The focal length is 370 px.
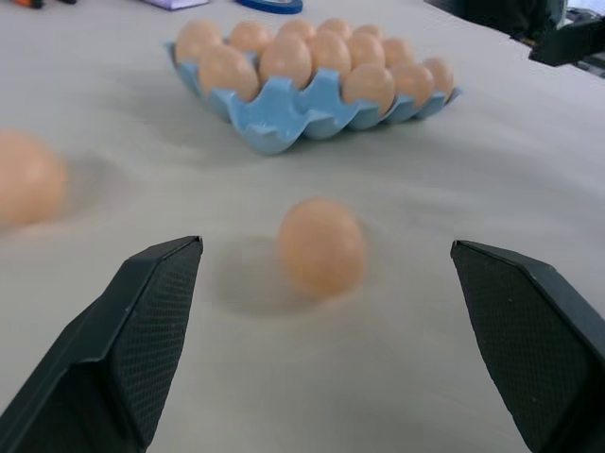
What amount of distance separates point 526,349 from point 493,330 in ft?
0.035

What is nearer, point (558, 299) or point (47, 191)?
point (558, 299)

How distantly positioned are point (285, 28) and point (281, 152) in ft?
0.393

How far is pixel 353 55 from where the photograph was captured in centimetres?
31.5

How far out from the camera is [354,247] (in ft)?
0.543

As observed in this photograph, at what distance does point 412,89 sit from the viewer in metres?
0.297

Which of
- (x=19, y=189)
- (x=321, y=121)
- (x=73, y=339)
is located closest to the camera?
(x=73, y=339)

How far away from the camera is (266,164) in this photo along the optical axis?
24.5 centimetres

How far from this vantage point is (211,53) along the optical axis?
0.248 metres

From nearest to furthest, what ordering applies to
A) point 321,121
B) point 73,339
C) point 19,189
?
point 73,339 < point 19,189 < point 321,121

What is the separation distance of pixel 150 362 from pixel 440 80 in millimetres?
340

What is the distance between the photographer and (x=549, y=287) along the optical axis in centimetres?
6.9

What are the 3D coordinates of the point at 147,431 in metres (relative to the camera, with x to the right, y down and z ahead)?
(-0.028, 0.038, 0.068)

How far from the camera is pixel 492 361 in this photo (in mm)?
81

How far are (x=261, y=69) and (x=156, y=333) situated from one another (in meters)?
0.240

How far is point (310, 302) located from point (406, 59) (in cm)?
27.7

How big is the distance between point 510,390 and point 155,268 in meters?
0.075

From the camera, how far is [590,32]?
0.233m

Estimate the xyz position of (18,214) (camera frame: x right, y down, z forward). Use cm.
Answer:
(-12.3, -0.6, 16.1)

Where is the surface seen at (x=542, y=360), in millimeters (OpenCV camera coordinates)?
(43, 24, 66)

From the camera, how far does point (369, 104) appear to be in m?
0.273

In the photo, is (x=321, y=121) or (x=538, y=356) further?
(x=321, y=121)

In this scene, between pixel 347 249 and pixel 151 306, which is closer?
pixel 151 306
